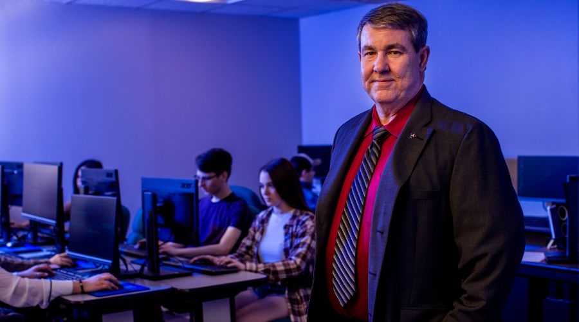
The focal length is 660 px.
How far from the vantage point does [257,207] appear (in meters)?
4.66

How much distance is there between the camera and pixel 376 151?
1.68m

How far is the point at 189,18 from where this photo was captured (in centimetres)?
717

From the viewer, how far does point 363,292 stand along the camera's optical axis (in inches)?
64.8

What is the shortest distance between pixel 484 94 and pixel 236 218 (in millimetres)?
3343

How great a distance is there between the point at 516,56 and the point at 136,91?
378 cm

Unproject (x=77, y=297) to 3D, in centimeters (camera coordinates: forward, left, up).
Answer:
(282, 91, -59)

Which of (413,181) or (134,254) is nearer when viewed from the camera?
(413,181)

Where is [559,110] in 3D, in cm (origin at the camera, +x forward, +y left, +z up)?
(583, -239, 45)

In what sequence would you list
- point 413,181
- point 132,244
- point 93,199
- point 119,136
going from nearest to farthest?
point 413,181 < point 93,199 < point 132,244 < point 119,136

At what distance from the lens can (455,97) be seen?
6.55 meters

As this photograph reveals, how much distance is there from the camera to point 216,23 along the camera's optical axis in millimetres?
7375

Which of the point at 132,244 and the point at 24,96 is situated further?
the point at 24,96

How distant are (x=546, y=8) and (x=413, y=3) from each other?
1446 millimetres

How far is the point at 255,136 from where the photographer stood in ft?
25.3

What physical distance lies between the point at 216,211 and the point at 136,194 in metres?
2.90

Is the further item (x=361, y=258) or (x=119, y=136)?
(x=119, y=136)

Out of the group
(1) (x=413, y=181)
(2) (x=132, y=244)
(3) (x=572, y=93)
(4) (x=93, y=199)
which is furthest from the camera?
(3) (x=572, y=93)

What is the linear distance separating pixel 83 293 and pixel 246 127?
4.86 meters

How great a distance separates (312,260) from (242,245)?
0.54 m

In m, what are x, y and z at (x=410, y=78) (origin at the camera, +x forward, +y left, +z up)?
(1.59, -0.29, 0.20)

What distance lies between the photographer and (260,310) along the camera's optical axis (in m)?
3.48

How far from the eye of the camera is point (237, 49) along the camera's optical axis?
7.56 metres
